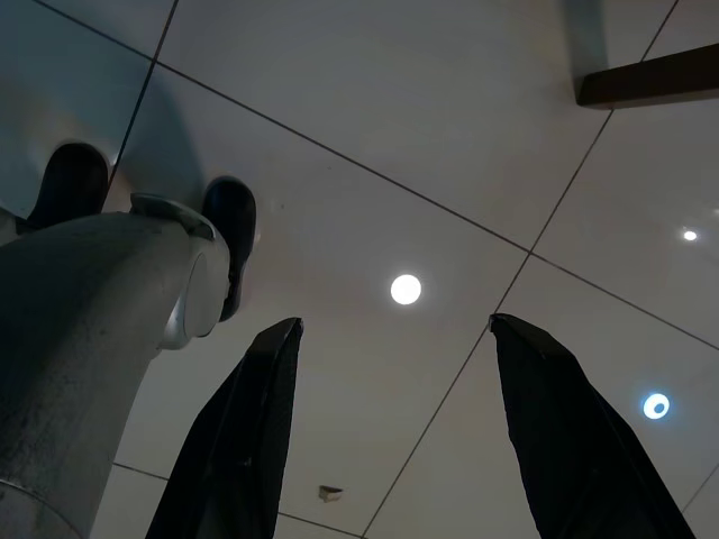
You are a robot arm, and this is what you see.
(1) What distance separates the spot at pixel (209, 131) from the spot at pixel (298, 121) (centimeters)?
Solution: Best guess: 11.5 centimeters.
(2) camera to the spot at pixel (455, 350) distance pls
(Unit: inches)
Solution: Its depth is about 28.4 inches.
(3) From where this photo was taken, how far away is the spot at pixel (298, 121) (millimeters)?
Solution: About 603 millimeters from the camera.
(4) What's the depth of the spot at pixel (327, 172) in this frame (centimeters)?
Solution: Its depth is about 62.5 centimeters.
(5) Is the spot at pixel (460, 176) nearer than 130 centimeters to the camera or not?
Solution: yes
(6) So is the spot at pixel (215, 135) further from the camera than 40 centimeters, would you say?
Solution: yes
